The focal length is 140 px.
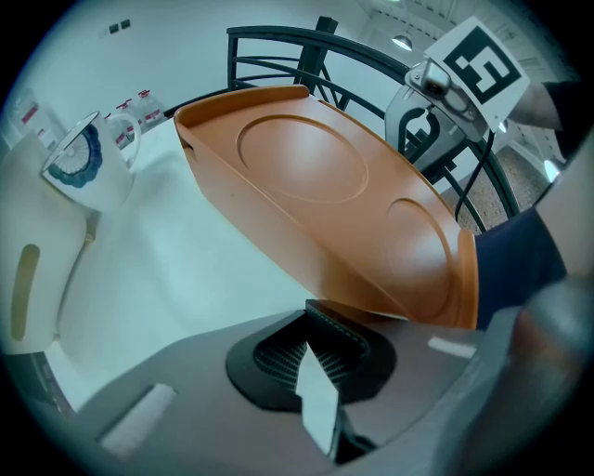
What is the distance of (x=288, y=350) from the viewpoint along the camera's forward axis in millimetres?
76

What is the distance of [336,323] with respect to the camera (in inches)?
2.69

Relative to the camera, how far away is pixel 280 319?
83mm

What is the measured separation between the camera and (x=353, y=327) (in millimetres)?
62

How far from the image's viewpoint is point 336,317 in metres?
0.07

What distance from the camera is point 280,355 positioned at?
6.8cm

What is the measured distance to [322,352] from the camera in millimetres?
81

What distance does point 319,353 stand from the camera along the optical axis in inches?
3.32
